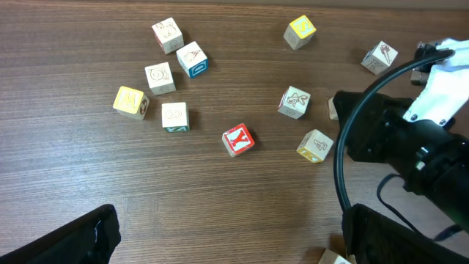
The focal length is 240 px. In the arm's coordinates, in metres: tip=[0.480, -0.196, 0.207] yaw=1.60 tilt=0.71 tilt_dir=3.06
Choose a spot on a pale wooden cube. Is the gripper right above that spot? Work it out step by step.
Pale wooden cube: at (130, 102)
Where the gripper would land: (218, 200)
Error right in the picture ≈ -0.111 m
Error up in the picture ≈ 0.115 m
Picture right, in the arm's axes = (cos(yaw), sin(yaw)) = (cos(1.60), sin(1.60)) = (-0.029, 1.000)
Picture up, in the arm's axes = (-sin(yaw), cos(yaw)) = (-1.000, -0.029)
Move = error right × picture right + error up × picture up = -0.111 × (-0.029, 1.000) + 0.115 × (-1.000, -0.029) = (-0.112, -0.114) m
Target = tip + move = (0.480, -0.196) + (-0.112, -0.114) = (0.368, -0.310) m
Length of the move = √((-0.112)² + (-0.114)²) = 0.160 m
Lined up (within 0.02 m)? 0.160 ≥ 0.02, so no
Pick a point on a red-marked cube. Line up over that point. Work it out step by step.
Red-marked cube: at (237, 138)
Where the gripper would land: (218, 200)
Error right in the picture ≈ 0.019 m
Error up in the picture ≈ 0.074 m
Picture right, in the arm's axes = (cos(yaw), sin(yaw)) = (cos(1.60), sin(1.60)) = (-0.029, 1.000)
Picture up, in the arm's axes = (-sin(yaw), cos(yaw)) = (-1.000, -0.029)
Move = error right × picture right + error up × picture up = 0.019 × (-0.029, 1.000) + 0.074 × (-1.000, -0.029) = (-0.075, 0.017) m
Target = tip + move = (0.480, -0.196) + (-0.075, 0.017) = (0.405, -0.179) m
Length of the move = √((-0.075)² + 0.017²) = 0.077 m
Lined up before moving (within 0.02 m)? 0.077 ≥ 0.02, so no
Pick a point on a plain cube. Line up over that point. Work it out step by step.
Plain cube: at (193, 59)
Where the gripper would land: (218, 200)
Error right in the picture ≈ -0.039 m
Error up in the picture ≈ 0.177 m
Picture right, in the arm's axes = (cos(yaw), sin(yaw)) = (cos(1.60), sin(1.60)) = (-0.029, 1.000)
Picture up, in the arm's axes = (-sin(yaw), cos(yaw)) = (-1.000, -0.029)
Move = error right × picture right + error up × picture up = -0.039 × (-0.029, 1.000) + 0.177 × (-1.000, -0.029) = (-0.176, -0.044) m
Target = tip + move = (0.480, -0.196) + (-0.176, -0.044) = (0.304, -0.240) m
Length of the move = √((-0.176)² + (-0.044)²) = 0.181 m
Lined up before moving (within 0.02 m)? 0.181 ≥ 0.02, so no
